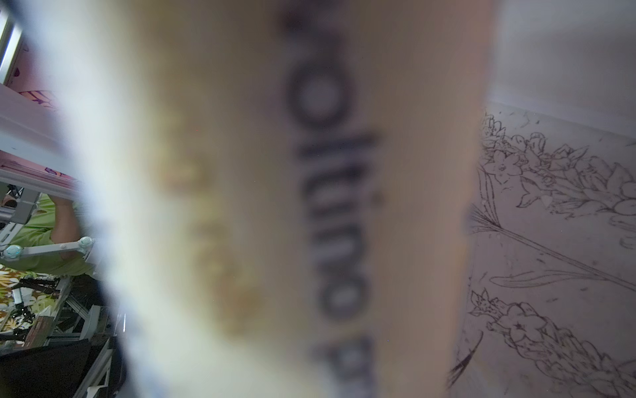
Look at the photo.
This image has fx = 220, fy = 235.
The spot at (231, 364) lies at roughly 6.6 cm from the camera.
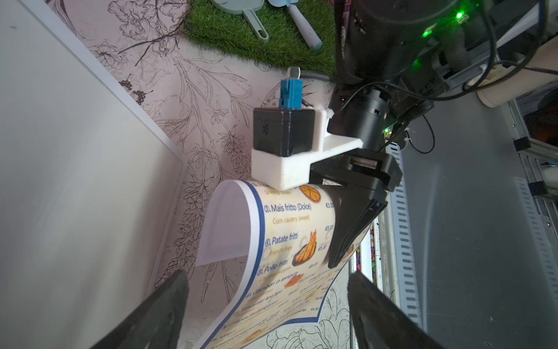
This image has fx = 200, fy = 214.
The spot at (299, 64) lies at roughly 39.8 cm from the camera.
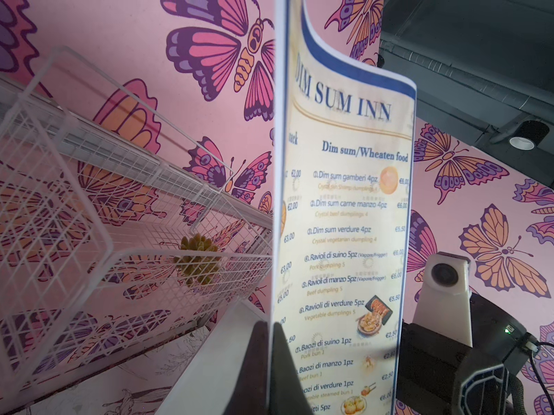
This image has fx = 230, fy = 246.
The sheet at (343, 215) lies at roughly 13.4 cm from the camera.
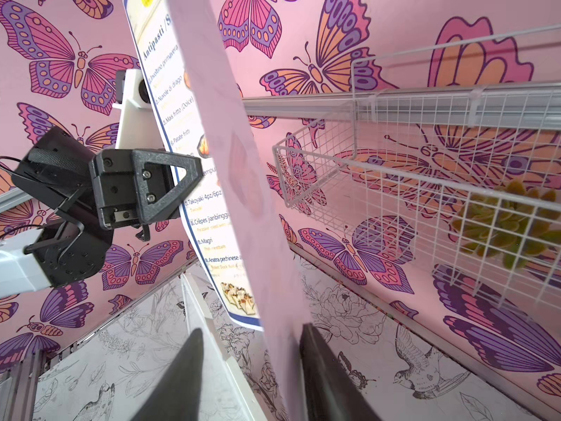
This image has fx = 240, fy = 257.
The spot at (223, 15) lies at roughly 49.2 cm from the camera.
